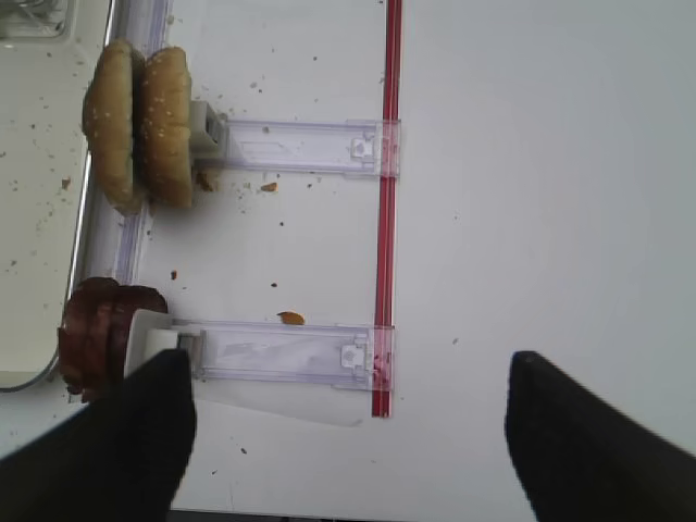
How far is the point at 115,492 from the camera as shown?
8.5 centimetres

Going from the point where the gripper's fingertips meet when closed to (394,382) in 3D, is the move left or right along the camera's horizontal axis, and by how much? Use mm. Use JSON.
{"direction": "right", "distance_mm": 26}

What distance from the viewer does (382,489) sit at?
309 mm

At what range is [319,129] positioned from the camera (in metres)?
0.35

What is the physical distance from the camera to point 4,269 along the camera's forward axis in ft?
1.10

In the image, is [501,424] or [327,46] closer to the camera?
[501,424]

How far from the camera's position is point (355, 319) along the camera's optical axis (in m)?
0.33

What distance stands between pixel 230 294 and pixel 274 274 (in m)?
0.03

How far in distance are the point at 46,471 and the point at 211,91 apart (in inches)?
12.82

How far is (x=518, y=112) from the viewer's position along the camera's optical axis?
1.171ft

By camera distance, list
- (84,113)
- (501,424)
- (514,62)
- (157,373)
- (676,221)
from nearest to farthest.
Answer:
(157,373)
(84,113)
(501,424)
(676,221)
(514,62)

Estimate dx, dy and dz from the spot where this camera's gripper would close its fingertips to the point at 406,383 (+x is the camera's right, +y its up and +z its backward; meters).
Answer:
(0.034, -0.051, -0.202)

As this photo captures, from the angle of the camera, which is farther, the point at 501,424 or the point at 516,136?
the point at 516,136

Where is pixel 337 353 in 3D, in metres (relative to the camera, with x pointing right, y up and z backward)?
(-0.008, -0.067, -0.325)

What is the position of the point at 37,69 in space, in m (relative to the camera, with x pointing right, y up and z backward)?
(-0.214, 0.120, -0.366)

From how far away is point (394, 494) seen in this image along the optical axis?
1.012 feet

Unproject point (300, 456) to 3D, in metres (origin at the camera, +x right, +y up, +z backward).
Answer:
(-0.030, -0.124, -0.314)

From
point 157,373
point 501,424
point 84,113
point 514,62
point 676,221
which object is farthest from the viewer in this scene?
point 514,62

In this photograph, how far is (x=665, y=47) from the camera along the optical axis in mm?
366

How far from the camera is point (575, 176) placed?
0.35 m

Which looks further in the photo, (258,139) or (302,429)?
(258,139)

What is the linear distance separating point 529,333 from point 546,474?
24.0 centimetres

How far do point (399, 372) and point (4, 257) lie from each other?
0.26 metres

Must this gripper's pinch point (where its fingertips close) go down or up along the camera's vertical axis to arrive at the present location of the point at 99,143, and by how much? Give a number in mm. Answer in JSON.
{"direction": "up", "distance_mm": 83}

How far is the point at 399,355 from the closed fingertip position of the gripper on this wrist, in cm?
21.1

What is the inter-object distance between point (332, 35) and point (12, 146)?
0.742 ft

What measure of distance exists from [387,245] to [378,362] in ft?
0.24
